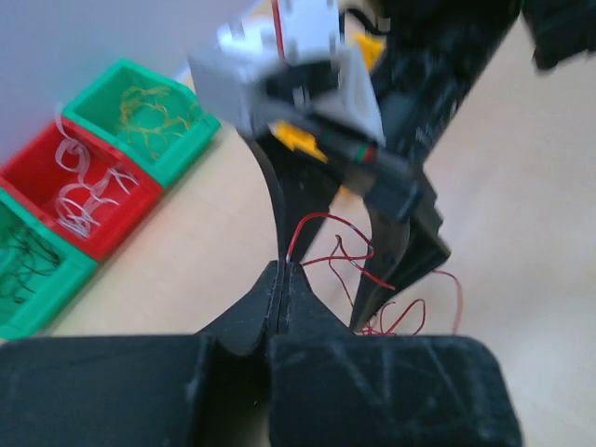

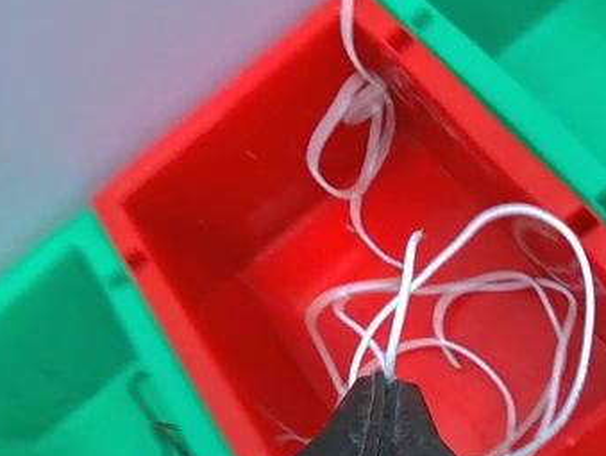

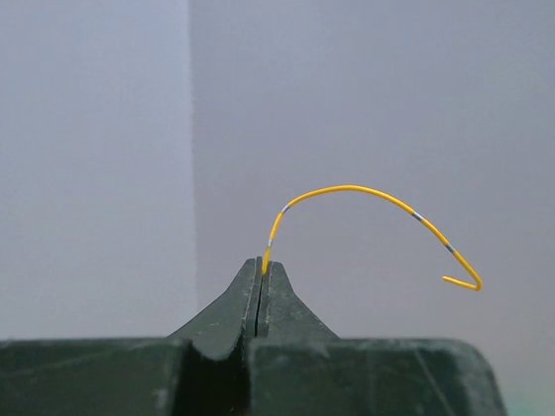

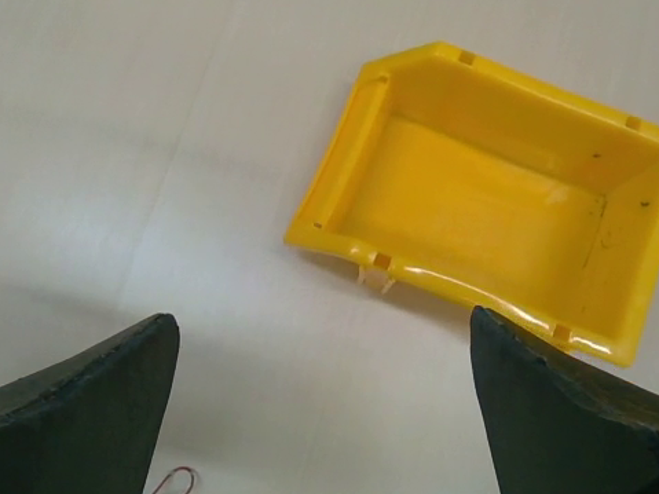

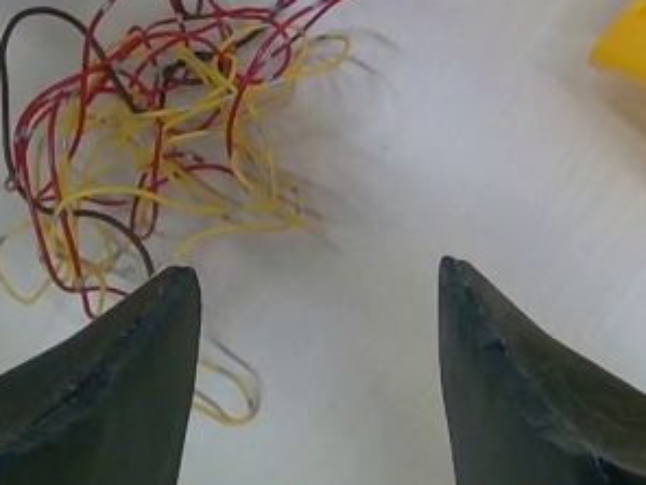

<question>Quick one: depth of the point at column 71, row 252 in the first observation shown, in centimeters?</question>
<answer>42.3</answer>
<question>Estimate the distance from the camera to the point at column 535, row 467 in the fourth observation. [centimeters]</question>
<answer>9.9</answer>
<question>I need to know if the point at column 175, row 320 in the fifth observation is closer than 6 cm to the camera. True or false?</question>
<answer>false</answer>
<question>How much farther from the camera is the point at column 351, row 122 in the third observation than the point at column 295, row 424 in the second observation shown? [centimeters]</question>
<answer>31.4</answer>
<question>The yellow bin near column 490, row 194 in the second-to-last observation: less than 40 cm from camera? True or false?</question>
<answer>true</answer>
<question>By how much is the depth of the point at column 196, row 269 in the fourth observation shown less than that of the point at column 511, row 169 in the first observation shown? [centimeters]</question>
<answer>10.2</answer>
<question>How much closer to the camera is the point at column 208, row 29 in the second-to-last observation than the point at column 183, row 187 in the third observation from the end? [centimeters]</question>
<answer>21.5</answer>
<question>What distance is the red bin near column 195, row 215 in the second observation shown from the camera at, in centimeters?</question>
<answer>27.3</answer>
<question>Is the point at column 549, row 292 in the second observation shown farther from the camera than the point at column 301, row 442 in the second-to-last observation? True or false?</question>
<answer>false</answer>
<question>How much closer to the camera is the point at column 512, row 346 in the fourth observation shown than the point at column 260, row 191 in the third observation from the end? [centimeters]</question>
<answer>49.2</answer>
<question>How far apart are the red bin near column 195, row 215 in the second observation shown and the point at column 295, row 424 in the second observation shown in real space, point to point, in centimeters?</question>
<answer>9.0</answer>
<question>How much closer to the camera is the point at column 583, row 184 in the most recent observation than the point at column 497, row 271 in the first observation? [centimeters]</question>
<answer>13.7</answer>
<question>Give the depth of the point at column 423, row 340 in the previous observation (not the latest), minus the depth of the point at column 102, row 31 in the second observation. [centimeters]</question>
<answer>9.8</answer>
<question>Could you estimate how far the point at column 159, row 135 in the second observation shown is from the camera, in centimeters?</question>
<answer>26.0</answer>
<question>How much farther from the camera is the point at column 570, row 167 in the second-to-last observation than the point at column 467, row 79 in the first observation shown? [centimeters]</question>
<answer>12.6</answer>
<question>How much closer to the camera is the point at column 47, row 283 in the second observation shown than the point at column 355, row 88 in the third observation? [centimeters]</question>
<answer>26.7</answer>
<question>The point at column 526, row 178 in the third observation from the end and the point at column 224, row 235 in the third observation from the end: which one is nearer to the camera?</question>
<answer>point at column 526, row 178 in the third observation from the end</answer>
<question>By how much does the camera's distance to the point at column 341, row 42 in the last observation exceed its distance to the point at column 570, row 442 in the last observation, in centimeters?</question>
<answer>19.0</answer>
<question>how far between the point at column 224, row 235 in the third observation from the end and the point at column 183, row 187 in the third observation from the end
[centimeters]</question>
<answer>11.5</answer>
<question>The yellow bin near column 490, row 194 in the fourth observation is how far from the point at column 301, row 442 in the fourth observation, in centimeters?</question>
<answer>18.8</answer>
